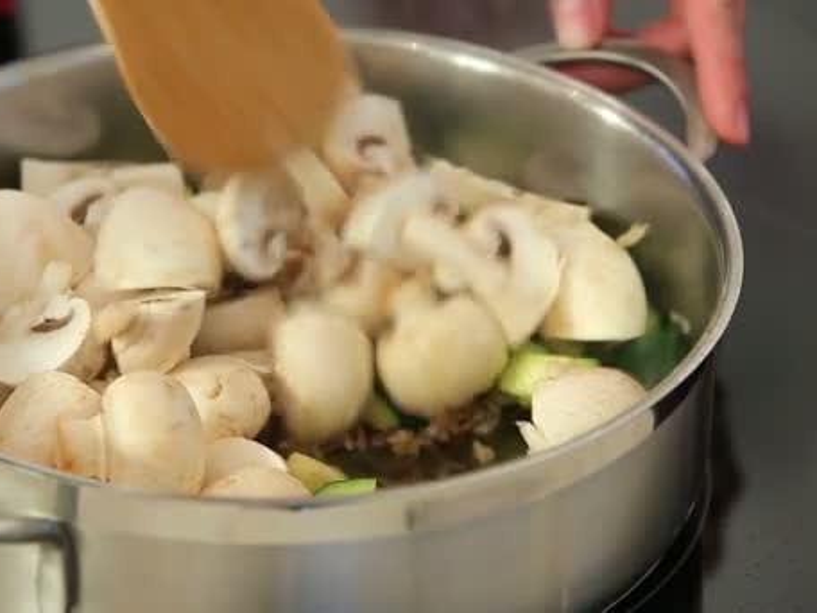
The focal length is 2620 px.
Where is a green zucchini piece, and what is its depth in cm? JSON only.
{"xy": [536, 371], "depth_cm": 68.5}
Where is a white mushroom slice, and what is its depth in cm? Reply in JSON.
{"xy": [110, 171], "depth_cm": 74.3}
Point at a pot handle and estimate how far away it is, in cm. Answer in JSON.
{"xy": [653, 69], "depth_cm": 72.7}
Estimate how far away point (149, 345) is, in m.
0.663
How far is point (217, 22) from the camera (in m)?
0.678
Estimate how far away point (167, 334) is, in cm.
66.4
